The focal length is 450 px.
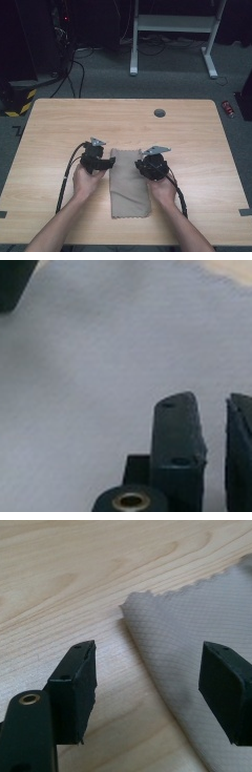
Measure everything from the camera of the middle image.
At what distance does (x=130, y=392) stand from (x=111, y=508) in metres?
0.09

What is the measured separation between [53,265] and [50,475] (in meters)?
0.09

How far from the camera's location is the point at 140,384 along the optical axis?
0.15 m

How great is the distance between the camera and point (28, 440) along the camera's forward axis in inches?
5.70

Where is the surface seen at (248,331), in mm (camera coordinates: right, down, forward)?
(42, -19, 154)

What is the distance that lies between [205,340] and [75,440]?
5.5 centimetres

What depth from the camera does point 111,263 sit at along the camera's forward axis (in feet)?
0.61

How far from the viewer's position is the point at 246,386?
14.2cm

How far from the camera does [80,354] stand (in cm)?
16.1

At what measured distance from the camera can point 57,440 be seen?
0.469ft

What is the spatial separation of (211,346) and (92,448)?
0.05 metres

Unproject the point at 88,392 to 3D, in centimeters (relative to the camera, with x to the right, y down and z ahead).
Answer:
(-1.2, 0.2, 15.2)

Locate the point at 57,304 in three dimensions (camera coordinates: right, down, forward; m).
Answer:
(-0.025, -0.030, 0.177)

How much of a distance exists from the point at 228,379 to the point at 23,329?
78 millimetres

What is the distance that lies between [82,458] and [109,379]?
1.16 inches

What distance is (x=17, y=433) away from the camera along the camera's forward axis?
5.78 inches

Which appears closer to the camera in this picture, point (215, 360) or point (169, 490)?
point (169, 490)

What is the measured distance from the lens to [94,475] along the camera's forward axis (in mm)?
134

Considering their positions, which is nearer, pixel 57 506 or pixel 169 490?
pixel 169 490

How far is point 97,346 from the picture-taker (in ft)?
0.53

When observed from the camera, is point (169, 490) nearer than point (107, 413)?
Yes
